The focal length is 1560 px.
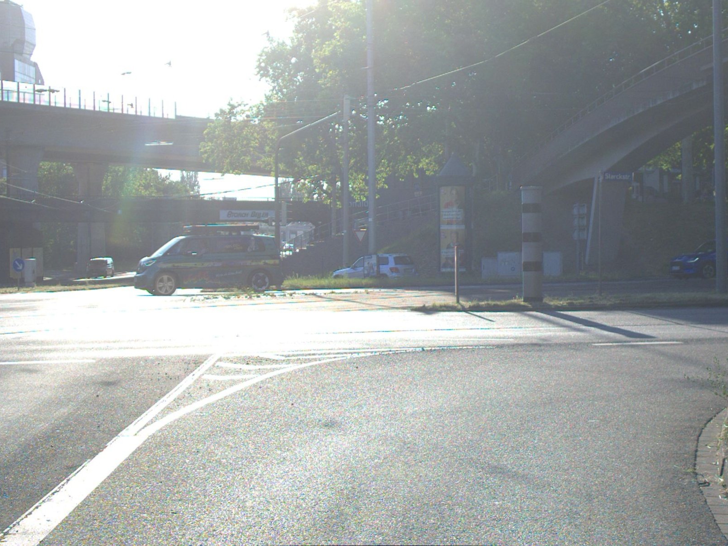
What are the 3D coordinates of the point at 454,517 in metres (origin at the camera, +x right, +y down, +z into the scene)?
(0.50, 1.36, 8.71)

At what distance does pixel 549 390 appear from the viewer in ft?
52.2

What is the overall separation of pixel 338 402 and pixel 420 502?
559 centimetres

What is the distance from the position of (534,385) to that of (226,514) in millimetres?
7971

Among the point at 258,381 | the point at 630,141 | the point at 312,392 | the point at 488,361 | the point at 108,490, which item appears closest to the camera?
the point at 108,490

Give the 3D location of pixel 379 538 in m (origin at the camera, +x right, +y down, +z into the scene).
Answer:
(0.08, 1.36, 8.03)

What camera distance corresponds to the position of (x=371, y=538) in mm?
8028

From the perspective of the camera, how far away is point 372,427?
12778 millimetres

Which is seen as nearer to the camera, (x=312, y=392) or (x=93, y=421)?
(x=93, y=421)

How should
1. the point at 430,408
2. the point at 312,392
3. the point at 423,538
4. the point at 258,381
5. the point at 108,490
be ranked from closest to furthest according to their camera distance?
the point at 423,538 < the point at 108,490 < the point at 430,408 < the point at 312,392 < the point at 258,381

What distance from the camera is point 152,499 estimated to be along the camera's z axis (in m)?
9.13

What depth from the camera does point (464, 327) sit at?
2637 centimetres

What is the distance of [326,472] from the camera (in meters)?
10.3

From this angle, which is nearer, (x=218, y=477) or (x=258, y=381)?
(x=218, y=477)

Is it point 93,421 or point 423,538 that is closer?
point 423,538

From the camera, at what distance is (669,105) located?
5634cm

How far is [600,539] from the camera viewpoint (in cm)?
816

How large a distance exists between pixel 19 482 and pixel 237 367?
8782 mm

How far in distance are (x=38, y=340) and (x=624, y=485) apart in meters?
15.2

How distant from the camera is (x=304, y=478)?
1009cm

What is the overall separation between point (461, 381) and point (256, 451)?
19.3 feet

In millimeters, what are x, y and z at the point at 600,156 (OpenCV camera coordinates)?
(10977, -5356, 72254)

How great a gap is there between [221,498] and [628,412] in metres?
5.87
